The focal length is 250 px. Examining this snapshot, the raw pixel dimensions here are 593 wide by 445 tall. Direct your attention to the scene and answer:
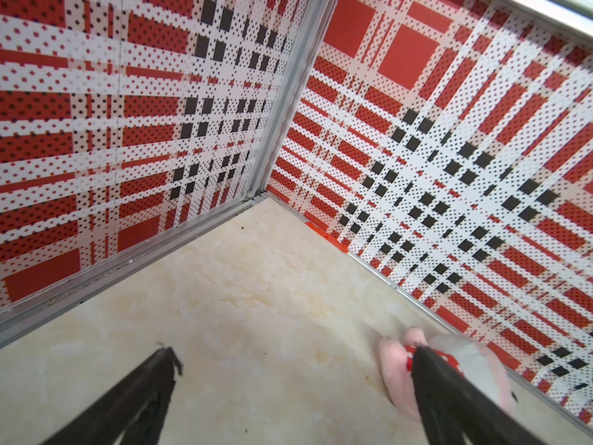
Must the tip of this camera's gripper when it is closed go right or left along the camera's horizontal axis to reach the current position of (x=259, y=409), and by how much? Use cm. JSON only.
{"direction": "left", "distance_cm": 3.7}

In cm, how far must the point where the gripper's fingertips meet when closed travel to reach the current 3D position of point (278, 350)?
24.7

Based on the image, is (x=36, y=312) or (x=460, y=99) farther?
(x=460, y=99)

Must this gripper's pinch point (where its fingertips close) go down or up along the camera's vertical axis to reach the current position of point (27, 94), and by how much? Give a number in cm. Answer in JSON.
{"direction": "up", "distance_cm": 14.3}

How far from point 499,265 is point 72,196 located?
671mm

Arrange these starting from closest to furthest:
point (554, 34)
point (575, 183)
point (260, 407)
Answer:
point (260, 407) → point (554, 34) → point (575, 183)

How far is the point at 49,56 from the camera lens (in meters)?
0.189

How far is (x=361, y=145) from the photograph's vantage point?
1.653ft

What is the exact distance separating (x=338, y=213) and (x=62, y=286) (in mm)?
486

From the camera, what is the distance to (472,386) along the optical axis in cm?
7.2

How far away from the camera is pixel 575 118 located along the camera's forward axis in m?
0.365

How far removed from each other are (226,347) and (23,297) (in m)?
0.237

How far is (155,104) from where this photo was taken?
28.7cm

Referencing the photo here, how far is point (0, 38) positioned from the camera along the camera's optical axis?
163 millimetres

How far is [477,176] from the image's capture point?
444 mm

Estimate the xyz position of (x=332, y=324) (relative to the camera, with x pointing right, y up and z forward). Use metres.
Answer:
(0.055, -0.145, 0.387)

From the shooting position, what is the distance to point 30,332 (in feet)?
0.751

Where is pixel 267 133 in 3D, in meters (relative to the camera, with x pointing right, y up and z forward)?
(-0.062, 0.177, 0.532)

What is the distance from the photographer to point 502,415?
62mm

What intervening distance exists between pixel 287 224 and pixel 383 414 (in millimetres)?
329

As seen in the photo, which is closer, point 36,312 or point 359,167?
point 36,312

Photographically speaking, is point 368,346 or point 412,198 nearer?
point 368,346

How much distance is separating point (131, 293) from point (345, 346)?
28.9 cm

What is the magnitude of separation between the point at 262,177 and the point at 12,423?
1.588 ft

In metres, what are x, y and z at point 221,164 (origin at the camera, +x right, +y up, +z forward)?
(-0.142, 0.103, 0.473)

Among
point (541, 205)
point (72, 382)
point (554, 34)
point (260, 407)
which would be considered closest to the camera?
point (72, 382)

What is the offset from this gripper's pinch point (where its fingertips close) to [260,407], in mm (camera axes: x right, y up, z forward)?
(-36, -132, 170)
